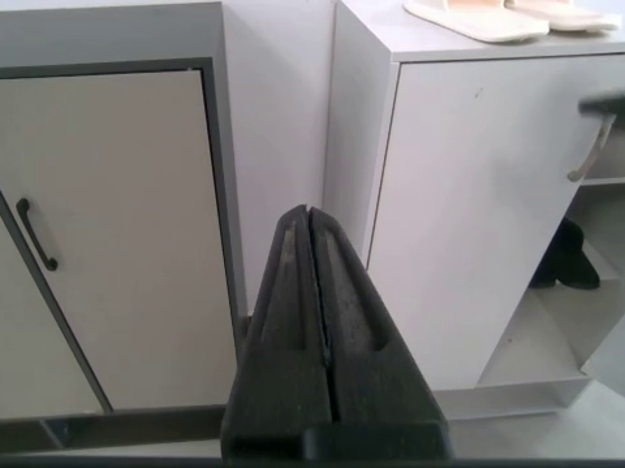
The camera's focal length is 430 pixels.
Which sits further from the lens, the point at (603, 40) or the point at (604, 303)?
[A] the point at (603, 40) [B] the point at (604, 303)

B

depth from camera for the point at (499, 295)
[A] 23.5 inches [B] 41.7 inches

A

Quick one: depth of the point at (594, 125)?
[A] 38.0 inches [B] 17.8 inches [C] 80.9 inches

B

